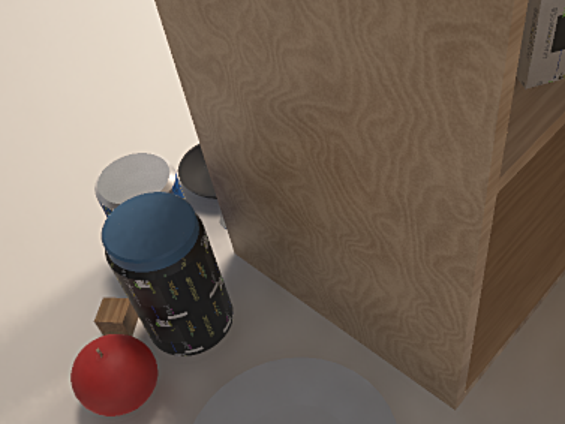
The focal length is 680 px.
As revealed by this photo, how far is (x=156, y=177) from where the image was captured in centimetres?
65.3

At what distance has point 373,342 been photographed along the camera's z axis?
60.6cm

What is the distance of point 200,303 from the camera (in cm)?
59.5

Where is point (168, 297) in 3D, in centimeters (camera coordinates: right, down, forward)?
(-9.2, 7.1, 57.2)

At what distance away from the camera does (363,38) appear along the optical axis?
14.42 inches

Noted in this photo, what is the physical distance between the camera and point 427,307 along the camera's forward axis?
0.494m

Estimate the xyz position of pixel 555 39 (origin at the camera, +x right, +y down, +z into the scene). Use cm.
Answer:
(16.2, -10.3, 39.5)

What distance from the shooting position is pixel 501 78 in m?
0.310

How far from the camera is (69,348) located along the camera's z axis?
0.673 metres

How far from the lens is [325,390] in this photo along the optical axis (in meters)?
0.591

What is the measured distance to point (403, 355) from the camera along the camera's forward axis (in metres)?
0.578

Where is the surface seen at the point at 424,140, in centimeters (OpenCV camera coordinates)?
(8.0, -4.0, 37.9)
